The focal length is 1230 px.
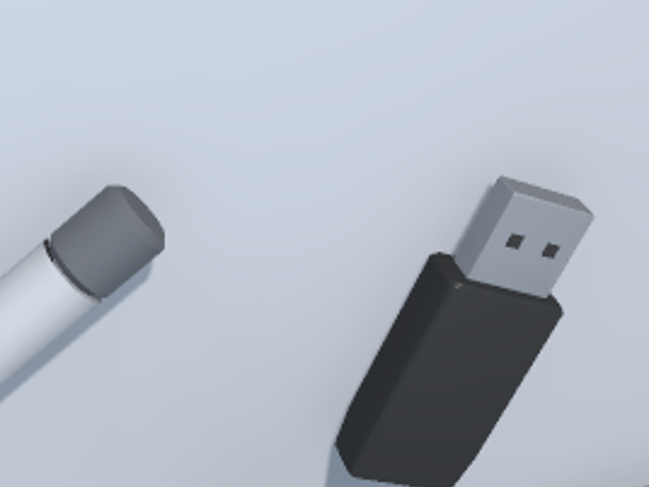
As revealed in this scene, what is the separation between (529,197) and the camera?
0.465 feet

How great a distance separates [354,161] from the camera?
0.139 metres

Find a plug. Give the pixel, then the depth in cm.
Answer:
(463, 342), 14.8 cm

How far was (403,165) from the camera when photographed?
0.142 metres

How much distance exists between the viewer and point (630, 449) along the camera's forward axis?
17.9cm

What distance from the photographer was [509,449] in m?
0.172

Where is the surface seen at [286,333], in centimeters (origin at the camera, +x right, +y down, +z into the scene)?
(-0.5, 1.1, 14.9)

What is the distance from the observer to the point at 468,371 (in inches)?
5.92

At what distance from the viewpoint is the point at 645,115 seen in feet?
0.487

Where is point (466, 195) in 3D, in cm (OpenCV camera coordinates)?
(1.7, -0.6, 14.6)

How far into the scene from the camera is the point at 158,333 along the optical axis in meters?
0.143
